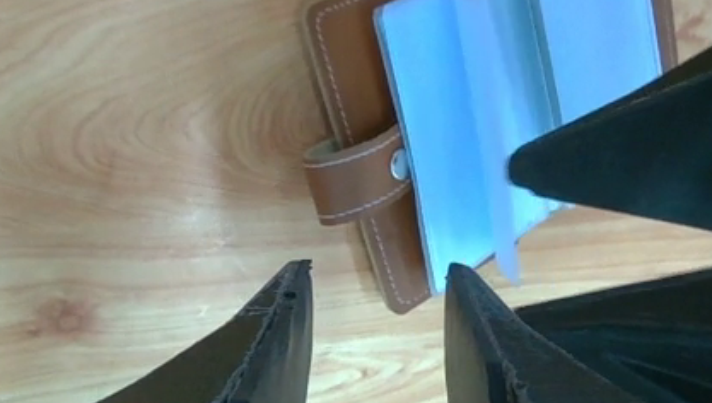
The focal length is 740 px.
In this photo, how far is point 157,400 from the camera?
80 millimetres

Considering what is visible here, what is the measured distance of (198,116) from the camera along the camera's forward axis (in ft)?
0.694

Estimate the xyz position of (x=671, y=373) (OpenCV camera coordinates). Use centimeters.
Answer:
(6.1, 3.3, 14.0)

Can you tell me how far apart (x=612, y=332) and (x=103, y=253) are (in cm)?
13.6

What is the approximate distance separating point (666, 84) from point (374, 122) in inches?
3.63

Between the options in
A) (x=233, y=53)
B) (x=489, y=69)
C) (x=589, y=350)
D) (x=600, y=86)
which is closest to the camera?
(x=589, y=350)

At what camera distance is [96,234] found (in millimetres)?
204

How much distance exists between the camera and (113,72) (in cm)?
19.9

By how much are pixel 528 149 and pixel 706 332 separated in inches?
3.29

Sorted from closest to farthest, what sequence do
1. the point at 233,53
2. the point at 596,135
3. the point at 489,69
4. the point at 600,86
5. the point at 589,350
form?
1. the point at 589,350
2. the point at 596,135
3. the point at 233,53
4. the point at 489,69
5. the point at 600,86

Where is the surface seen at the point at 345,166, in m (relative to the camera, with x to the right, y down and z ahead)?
(-0.003, -0.010, 0.216)

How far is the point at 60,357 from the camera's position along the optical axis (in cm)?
20.6

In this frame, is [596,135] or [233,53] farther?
[233,53]

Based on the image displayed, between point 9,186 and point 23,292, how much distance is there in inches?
1.12

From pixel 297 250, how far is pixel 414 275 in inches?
1.53

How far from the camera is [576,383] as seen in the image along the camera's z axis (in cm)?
8.7

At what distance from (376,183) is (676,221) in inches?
3.36

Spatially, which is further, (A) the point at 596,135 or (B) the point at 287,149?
(B) the point at 287,149

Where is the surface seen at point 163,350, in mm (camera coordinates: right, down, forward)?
(-56, 44, 219)

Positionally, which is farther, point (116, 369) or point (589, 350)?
point (116, 369)

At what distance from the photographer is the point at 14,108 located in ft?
0.619

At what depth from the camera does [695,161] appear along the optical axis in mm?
183

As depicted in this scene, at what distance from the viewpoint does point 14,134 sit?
190 mm
